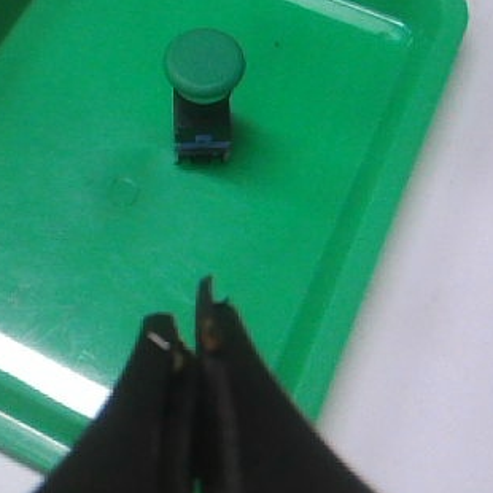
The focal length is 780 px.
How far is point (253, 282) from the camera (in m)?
0.392
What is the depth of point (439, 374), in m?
0.374
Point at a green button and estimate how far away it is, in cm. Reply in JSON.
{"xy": [205, 64], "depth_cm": 36.0}
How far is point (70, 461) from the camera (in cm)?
7.6
